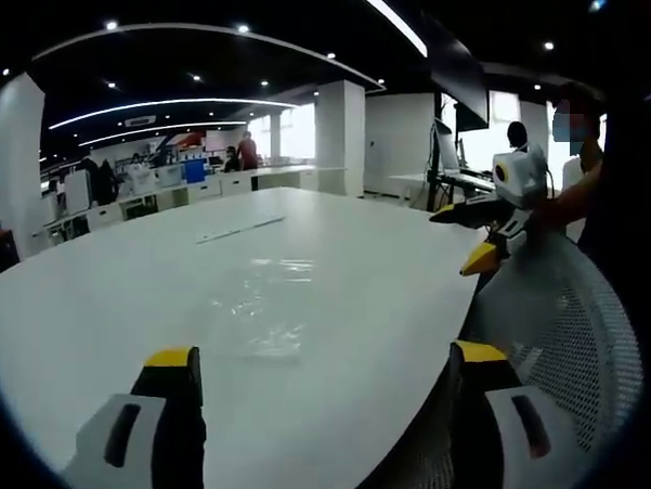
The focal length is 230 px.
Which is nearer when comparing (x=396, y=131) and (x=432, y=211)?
(x=432, y=211)

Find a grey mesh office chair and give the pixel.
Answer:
[561,317]

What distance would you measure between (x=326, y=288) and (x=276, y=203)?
2.309ft

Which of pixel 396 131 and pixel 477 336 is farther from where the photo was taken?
pixel 396 131

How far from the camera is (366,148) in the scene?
493.0 centimetres

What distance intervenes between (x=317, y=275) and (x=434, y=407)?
0.955ft

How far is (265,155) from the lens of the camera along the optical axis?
5.717 meters

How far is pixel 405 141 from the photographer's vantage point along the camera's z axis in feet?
14.112

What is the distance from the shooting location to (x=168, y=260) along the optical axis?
1.457 feet

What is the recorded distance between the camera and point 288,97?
484.7 centimetres

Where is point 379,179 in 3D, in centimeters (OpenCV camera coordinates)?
(121.5, -145.2, 490.7)

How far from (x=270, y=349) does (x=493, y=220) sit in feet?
1.233

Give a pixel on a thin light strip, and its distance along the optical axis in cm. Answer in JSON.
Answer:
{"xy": [241, 231], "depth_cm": 63.6}

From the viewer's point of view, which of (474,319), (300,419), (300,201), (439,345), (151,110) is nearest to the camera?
(300,419)

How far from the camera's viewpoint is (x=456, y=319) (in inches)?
10.96

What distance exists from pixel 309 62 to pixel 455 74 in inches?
154.27

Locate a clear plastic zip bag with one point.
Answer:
(262,306)

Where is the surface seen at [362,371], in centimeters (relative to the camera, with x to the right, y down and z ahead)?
(3.9, 13.4, 21.5)

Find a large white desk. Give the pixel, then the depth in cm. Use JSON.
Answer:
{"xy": [134, 295], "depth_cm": 30.5}

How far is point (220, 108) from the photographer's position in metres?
4.993

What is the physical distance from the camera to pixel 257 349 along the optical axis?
241 mm
